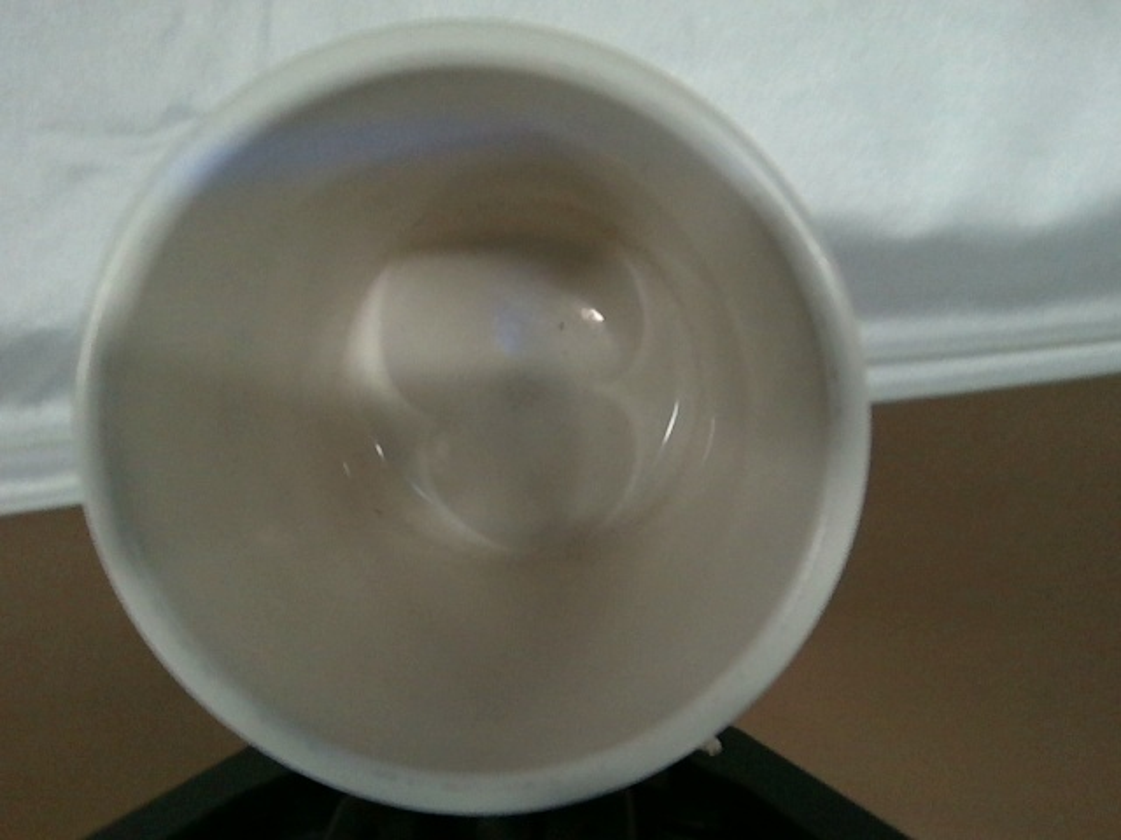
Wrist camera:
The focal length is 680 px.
Do you know how wide the cup is? Tell me briefly.
=> Just about 3.5 inches.
